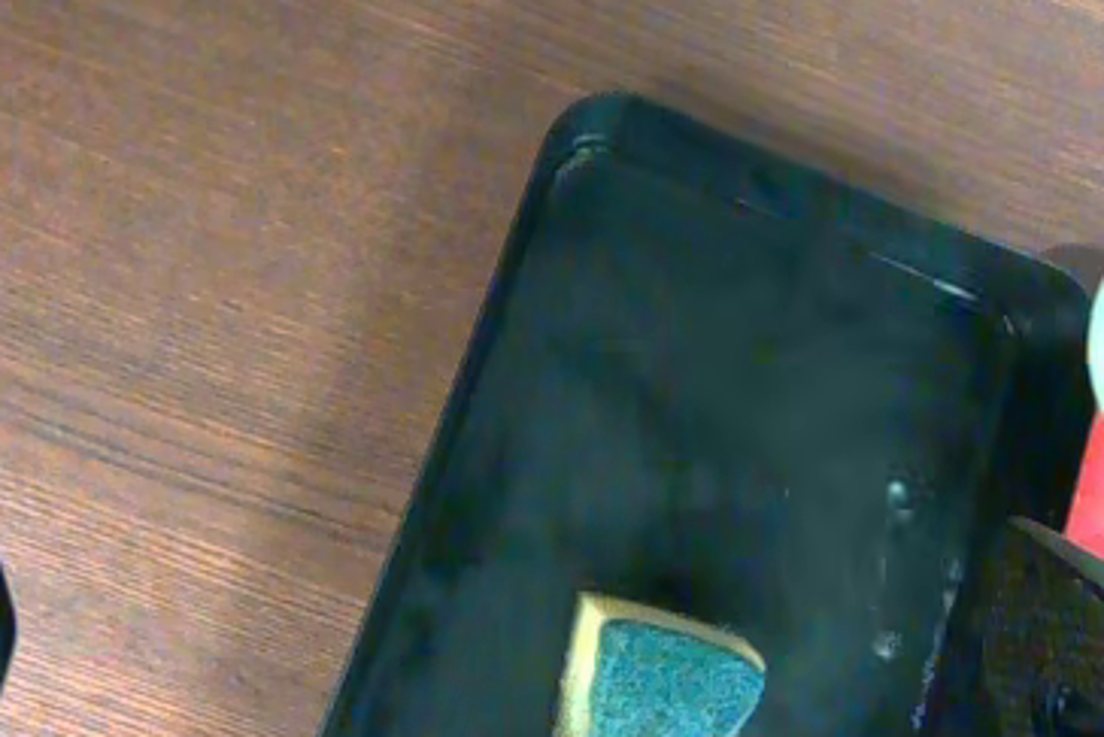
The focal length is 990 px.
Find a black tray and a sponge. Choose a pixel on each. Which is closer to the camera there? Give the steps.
Black tray: at (771, 398), depth: about 33.0 cm
Sponge: at (662, 683), depth: about 28.2 cm
Compare the depths: 28.2 < 33.0
Answer: sponge
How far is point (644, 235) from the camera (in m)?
0.336
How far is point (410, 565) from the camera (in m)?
0.308
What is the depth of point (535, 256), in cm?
33.1
